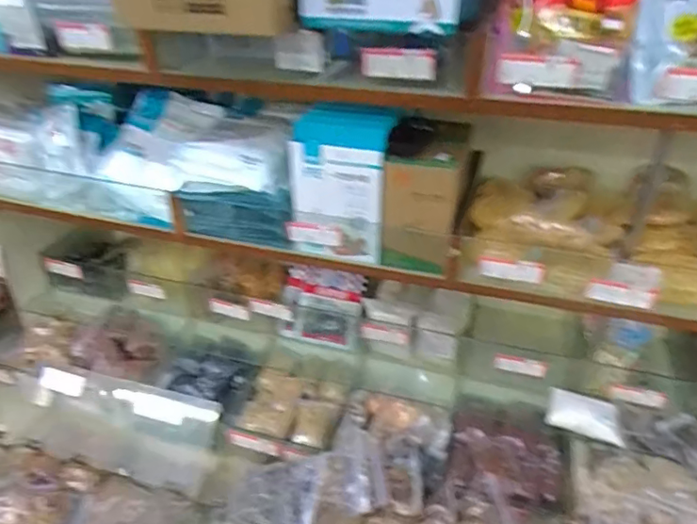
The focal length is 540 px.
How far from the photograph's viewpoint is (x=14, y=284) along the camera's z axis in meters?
1.337

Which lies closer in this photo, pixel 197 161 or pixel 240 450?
pixel 197 161

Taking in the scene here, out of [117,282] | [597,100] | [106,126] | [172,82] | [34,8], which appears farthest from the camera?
[117,282]

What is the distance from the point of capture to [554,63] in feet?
2.104

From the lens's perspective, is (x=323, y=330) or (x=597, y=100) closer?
(x=597, y=100)

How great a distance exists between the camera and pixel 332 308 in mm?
1140

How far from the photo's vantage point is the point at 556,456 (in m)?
0.964

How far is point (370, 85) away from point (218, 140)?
1.038ft

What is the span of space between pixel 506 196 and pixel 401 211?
31.3cm

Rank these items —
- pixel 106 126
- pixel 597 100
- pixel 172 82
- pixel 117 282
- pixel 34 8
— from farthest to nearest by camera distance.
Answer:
pixel 117 282 → pixel 106 126 → pixel 34 8 → pixel 172 82 → pixel 597 100

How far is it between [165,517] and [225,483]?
12.9cm

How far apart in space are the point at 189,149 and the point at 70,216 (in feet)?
1.059

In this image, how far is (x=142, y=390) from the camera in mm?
1074

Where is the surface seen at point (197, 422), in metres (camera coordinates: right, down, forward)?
(-0.291, 0.309, 1.038)

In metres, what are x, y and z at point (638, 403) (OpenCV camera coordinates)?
(0.513, 0.251, 0.955)

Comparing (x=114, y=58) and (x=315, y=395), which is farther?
(x=315, y=395)

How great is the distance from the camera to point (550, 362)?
1006 mm

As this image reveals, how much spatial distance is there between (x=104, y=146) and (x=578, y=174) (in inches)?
34.90

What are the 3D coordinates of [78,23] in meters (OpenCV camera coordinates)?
(-0.412, -0.365, 0.824)

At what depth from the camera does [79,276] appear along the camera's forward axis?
51.66 inches

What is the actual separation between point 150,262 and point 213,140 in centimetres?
51.6

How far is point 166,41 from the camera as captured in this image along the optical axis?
0.748m

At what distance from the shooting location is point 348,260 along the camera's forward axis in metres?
0.895
